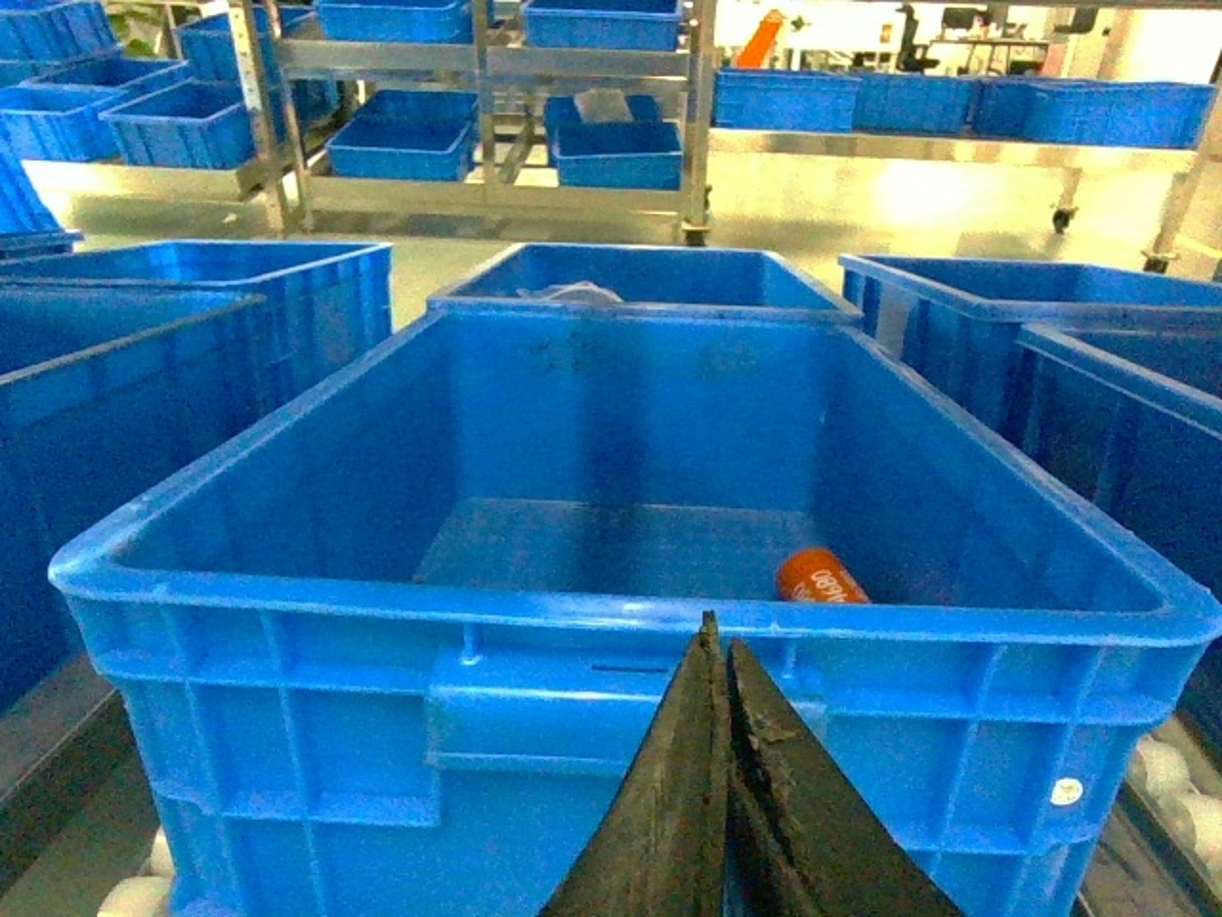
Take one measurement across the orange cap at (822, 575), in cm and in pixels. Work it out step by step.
Real span ≈ 4.3 cm
Opposite edges: (778, 575), (848, 575)
Span in the image = 848 - 778 = 70 px
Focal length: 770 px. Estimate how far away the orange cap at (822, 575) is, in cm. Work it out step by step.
Distance from the camera = focal length × real span / span in the image = 770 × 4.3 / 70 = 47.3 cm
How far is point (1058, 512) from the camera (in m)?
0.268
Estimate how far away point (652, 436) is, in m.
0.610
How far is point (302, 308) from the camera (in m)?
0.772
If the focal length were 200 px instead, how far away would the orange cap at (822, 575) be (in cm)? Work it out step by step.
Distance from the camera = focal length × real span / span in the image = 200 × 4.3 / 70 = 12.3 cm
